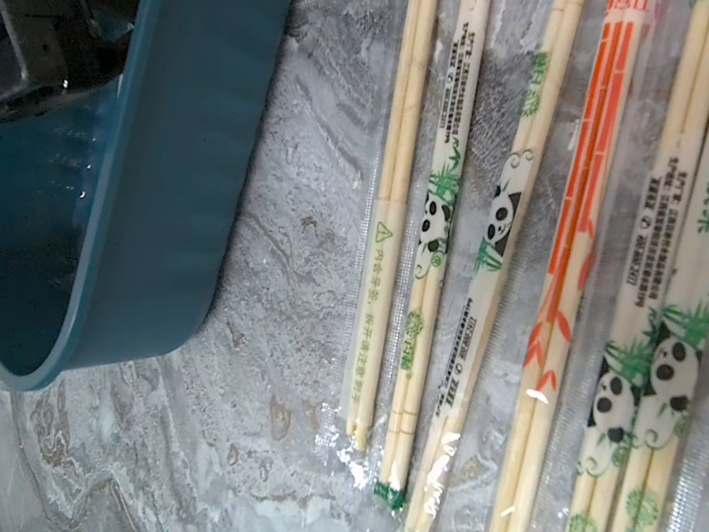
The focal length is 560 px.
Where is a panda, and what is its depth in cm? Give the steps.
Location: (677, 365)
Edges: (667, 407), (680, 341)
Size in pixels = √((680 - 667)² + (407 - 341)²) = 67 px
Physical size ≈ 1.6 cm
Depth = focal length · physical size / size in pixels = 560 · 1.6 / 67 = 13.4 cm
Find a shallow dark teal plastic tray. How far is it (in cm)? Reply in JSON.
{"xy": [147, 192], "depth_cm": 20.4}
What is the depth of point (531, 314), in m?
0.169
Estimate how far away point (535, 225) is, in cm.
17.0
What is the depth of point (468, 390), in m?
0.173
